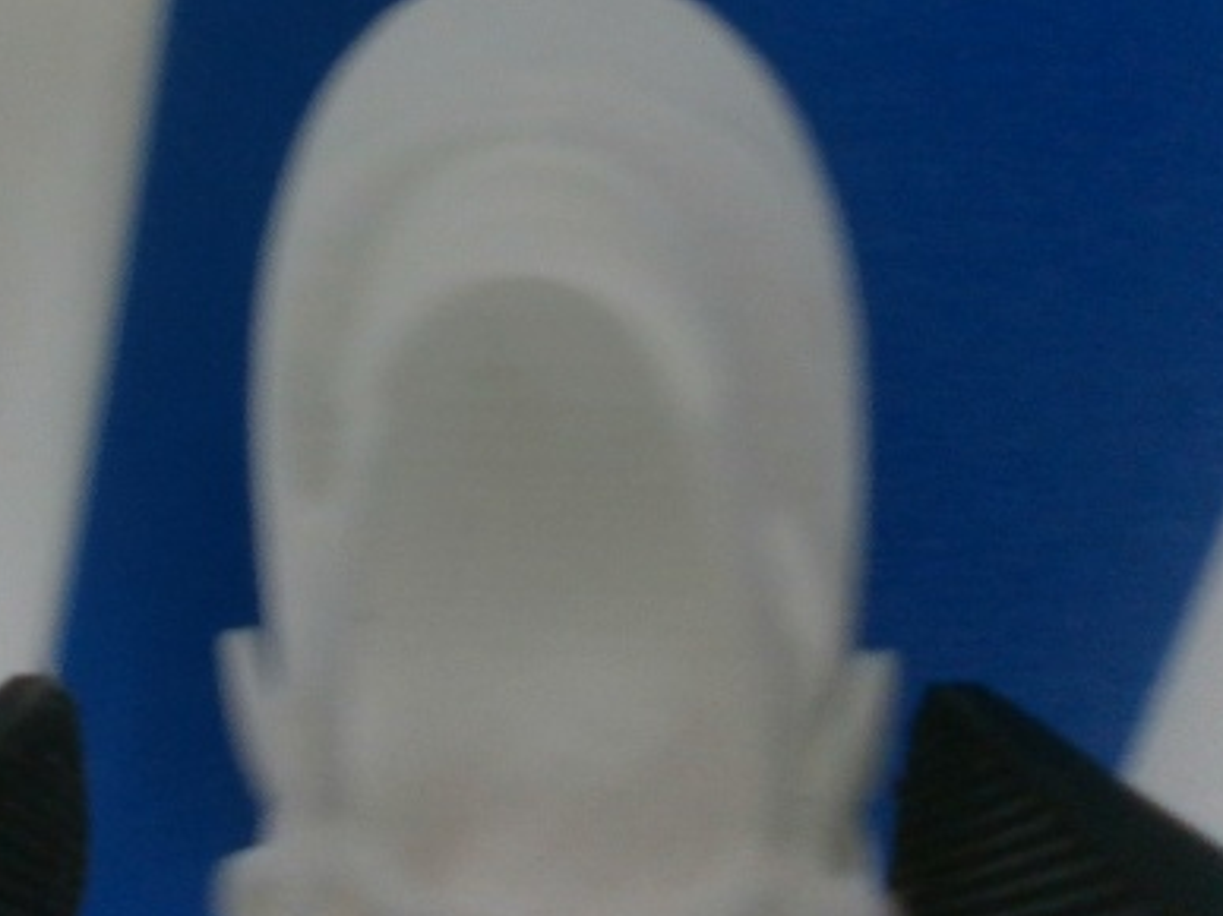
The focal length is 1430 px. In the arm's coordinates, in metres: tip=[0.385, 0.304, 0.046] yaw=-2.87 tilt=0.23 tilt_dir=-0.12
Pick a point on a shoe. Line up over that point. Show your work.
Shoe: at (548, 443)
Where the gripper would land: (513, 700)
Error right in the picture ≈ 0.001 m
Error up in the picture ≈ 0.023 m
Picture right, in the arm's axes = (cos(yaw), sin(yaw)) = (cos(-2.87), sin(-2.87)) = (-0.963, -0.268)
Picture up, in the arm's axes = (-sin(yaw), cos(yaw)) = (0.268, -0.963)
Move = error right × picture right + error up × picture up = 0.001 × (-0.963, -0.268) + 0.023 × (0.268, -0.963) = (0.005, -0.022) m
Target = tip + move = (0.385, 0.304) + (0.005, -0.022) = (0.390, 0.282) m
Length of the move = √(0.005² + (-0.022)²) = 0.023 m
Lined up to begin with (within 0.02 m)? 0.023 ≥ 0.02, so no
